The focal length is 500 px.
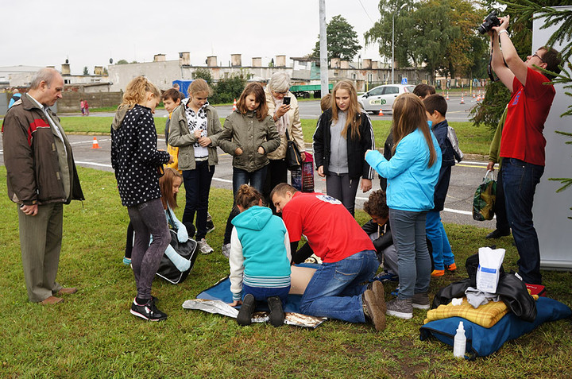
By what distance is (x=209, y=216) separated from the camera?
6.77 metres

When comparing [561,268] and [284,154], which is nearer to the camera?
[561,268]

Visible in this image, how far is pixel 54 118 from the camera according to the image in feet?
14.8

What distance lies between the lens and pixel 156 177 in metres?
4.18

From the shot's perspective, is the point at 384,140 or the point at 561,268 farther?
the point at 384,140

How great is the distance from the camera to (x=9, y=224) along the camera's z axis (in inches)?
295

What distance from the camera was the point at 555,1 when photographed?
588cm

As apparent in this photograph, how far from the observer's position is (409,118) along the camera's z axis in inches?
155

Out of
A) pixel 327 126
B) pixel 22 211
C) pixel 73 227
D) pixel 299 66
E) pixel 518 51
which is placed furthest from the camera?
pixel 299 66

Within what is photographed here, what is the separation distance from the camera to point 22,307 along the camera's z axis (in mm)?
4449

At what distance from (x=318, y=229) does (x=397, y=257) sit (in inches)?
29.1

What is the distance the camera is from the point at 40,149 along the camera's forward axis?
423 centimetres

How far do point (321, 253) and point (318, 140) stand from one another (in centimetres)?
170

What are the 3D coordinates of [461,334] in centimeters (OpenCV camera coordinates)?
(119, 98, 336)

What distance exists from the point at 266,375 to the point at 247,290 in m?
0.96

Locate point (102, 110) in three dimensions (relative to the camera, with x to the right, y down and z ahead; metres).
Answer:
(-15.57, -6.69, 42.28)

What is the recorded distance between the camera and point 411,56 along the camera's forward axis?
64.2 meters

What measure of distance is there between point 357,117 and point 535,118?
68.1 inches

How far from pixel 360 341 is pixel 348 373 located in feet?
1.47

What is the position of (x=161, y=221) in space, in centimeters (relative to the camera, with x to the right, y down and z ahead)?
(-106, 27, 423)

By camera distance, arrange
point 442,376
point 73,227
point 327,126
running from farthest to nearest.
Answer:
point 73,227, point 327,126, point 442,376

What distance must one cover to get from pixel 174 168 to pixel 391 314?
11.3 ft

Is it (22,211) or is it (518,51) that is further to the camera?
(518,51)
